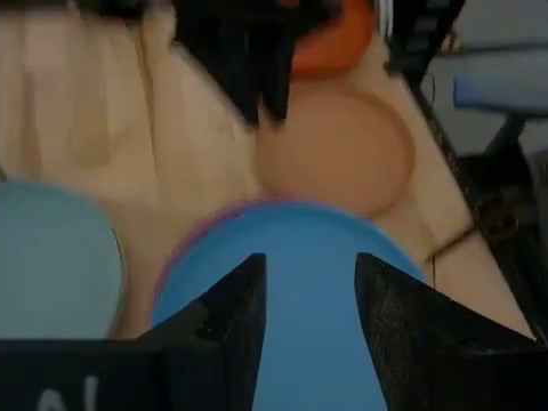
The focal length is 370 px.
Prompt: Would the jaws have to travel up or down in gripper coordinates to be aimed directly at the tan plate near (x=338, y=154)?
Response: down

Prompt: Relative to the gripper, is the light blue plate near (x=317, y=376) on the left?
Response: no

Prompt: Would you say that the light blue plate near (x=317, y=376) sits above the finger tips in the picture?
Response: no

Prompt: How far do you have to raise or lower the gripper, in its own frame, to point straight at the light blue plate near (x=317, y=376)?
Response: down: 5.7in

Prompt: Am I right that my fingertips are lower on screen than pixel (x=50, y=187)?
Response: yes

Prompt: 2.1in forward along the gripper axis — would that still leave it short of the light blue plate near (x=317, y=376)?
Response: yes

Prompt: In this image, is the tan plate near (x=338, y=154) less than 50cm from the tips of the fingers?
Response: yes

